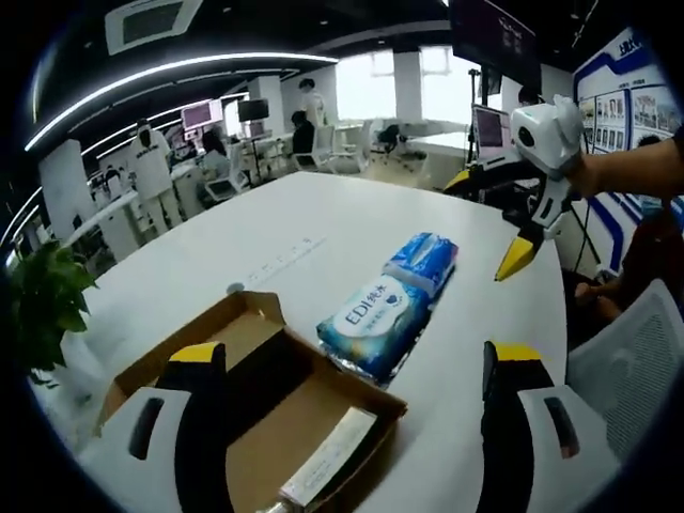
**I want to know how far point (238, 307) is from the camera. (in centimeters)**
33.2 cm

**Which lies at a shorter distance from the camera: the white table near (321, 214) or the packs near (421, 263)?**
the packs

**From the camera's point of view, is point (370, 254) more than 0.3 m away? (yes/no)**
yes

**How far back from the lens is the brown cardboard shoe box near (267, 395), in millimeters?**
226 mm

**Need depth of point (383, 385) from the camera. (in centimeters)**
24.6 cm

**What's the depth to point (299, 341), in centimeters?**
21.5 cm

